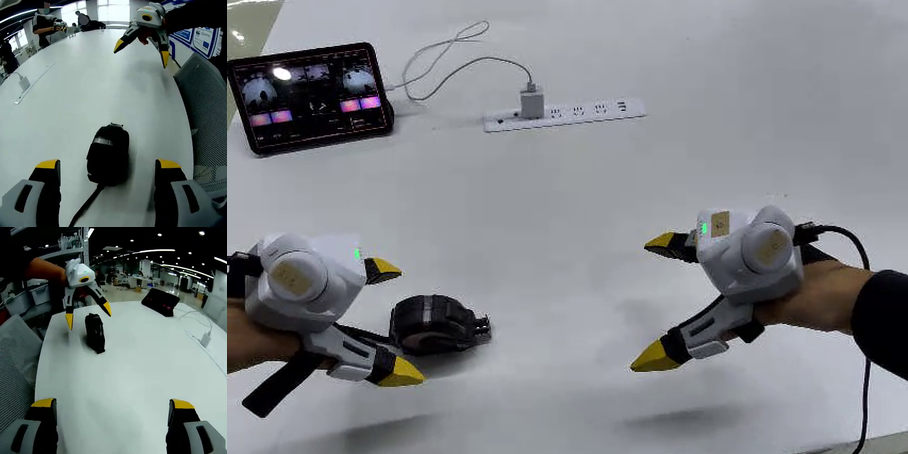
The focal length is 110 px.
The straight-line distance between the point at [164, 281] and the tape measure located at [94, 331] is 572.5 centimeters.
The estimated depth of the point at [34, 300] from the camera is 100.1 centimeters.
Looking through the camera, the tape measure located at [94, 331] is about 29.1 centimeters away.
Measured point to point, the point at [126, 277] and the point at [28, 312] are 418.6 centimeters apart.
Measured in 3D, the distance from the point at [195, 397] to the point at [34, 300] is 160.5 centimeters.
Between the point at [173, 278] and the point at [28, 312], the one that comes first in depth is the point at [28, 312].
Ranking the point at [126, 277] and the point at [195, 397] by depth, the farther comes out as the point at [126, 277].
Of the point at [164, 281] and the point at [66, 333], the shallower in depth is the point at [66, 333].
